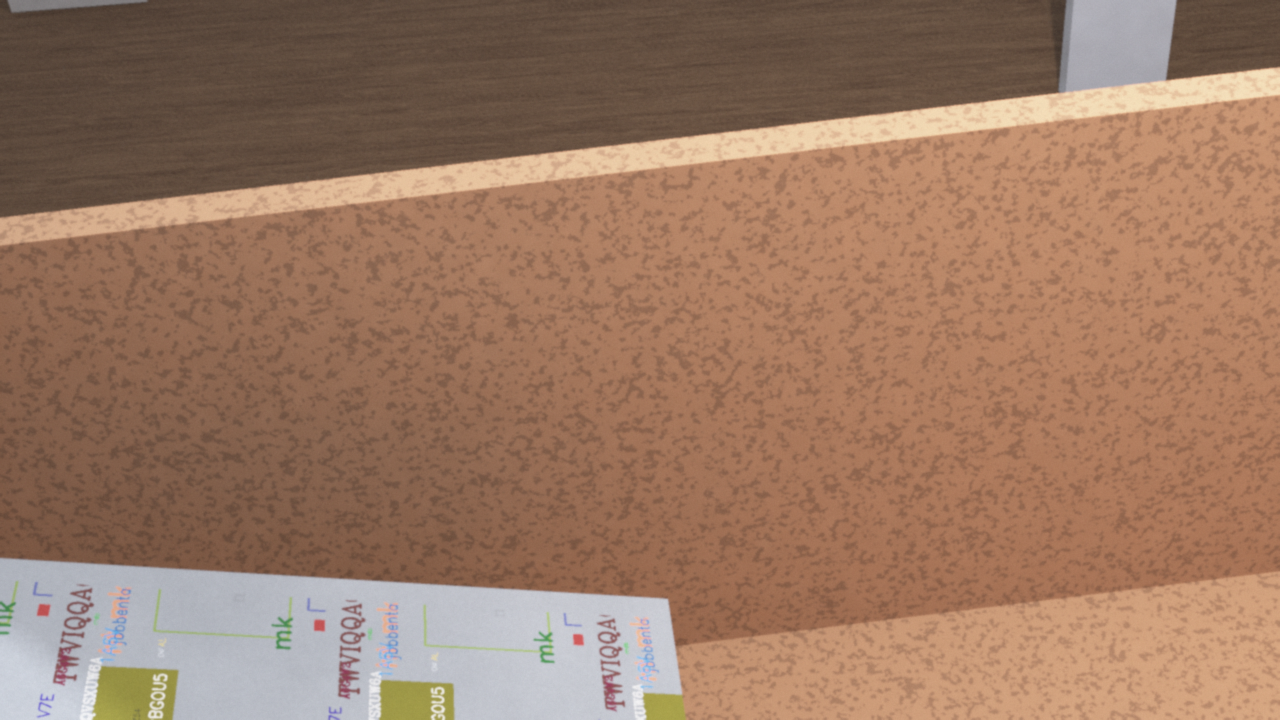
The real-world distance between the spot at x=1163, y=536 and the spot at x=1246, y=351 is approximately 69 mm.
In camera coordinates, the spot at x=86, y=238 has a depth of 401 mm.
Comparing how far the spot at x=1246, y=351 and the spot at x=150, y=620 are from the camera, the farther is the spot at x=1246, y=351.
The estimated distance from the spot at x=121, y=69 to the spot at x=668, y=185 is 2446 mm.
